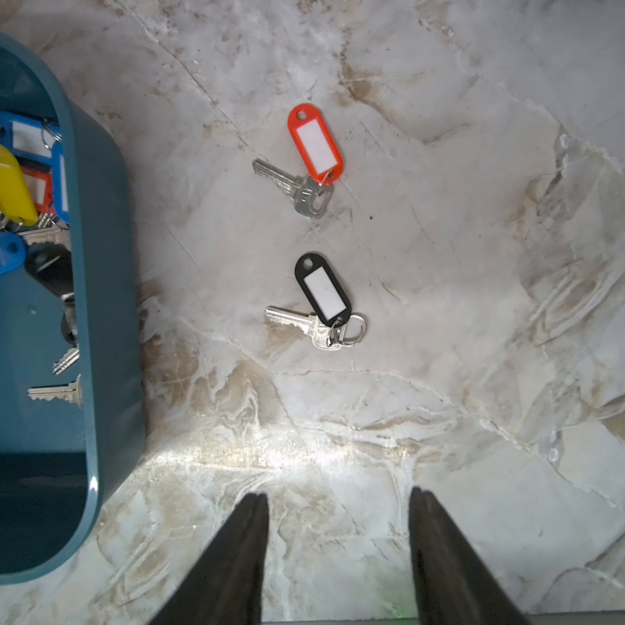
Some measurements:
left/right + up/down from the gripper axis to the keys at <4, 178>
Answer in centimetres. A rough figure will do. The in-plane displacement from the gripper axis to the keys at <4, 178> amounts to 20 cm to the left and 6 cm up.
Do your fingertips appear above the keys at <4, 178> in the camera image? No.
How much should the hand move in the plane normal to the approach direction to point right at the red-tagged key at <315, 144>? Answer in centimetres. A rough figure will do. It's 2 cm to the left and 8 cm up in the gripper's frame.
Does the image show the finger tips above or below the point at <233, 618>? In the image, the finger tips are above the point at <233, 618>.
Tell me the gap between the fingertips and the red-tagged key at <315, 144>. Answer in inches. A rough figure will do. approx 8 in
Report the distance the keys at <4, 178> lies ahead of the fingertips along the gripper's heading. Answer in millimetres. 149 mm.
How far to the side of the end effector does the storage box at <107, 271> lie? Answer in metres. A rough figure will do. Just about 0.12 m to the left.
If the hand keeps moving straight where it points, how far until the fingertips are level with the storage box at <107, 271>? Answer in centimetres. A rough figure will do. The storage box at <107, 271> is 11 cm ahead.
